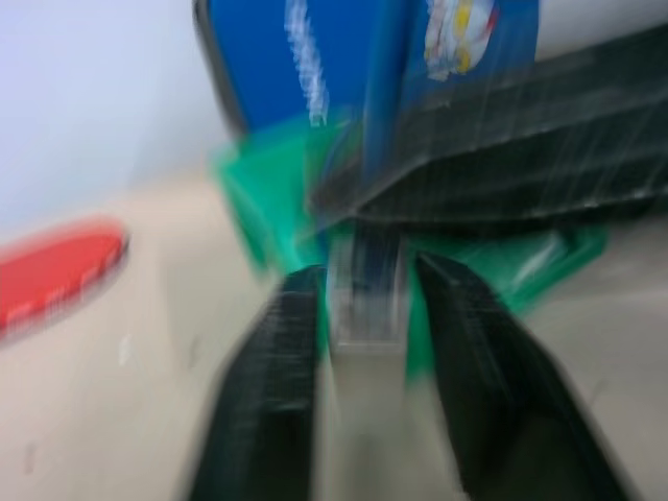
[request] Tell me the distance from the viewpoint to the white coupler @ column 362, row 296. Round it.
[reply] 9 centimetres
[request] Is point column 283, row 49 nearer to the camera than point column 169, row 327, or the other way round?
[reply] point column 169, row 327
[request] Is point column 330, row 294 nearer than 20 centimetres to the camera or not? (yes/no)
[reply] yes
[request] How far are point column 169, row 327 and point column 330, row 294 from each other? Round it.
[reply] 19 centimetres
[request] Distance of the white coupler @ column 362, row 296 relative to point column 4, row 309? Round it.
[reply] 31 centimetres
[request] Which is closer to the camera if you compare point column 557, row 380 and point column 177, row 343?
[reply] point column 557, row 380
